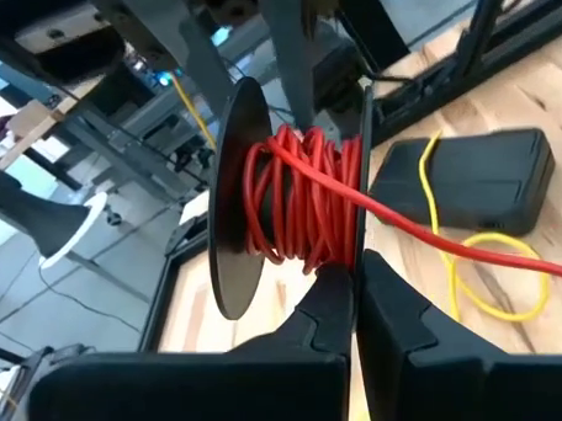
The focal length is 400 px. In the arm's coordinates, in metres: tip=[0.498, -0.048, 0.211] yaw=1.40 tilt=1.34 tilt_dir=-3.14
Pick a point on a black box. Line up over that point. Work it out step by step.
Black box: at (462, 180)
Where the gripper would land: (355, 272)
Gap right in the image: about 0.028 m
Gap up in the image: about 0.214 m
Image right, in the arm's axes = (cos(yaw), sin(yaw)) = (cos(1.40), sin(1.40)) = (0.170, 0.985)
Image up, in the arm's axes = (-sin(yaw), cos(yaw)) = (-0.985, 0.170)
Move = gap right * image right + gap up * image up = 0.028 * (0.170, 0.985) + 0.214 * (-0.985, 0.170) = (-0.206, 0.064) m
Goal = tip + move = (0.498, -0.048) + (-0.206, 0.064) = (0.292, 0.016) m
Distance to move = sqrt((-0.206)^2 + 0.064^2) = 0.216 m
Lined up before moving (within 0.02 m)? 0.216 >= 0.02, so no
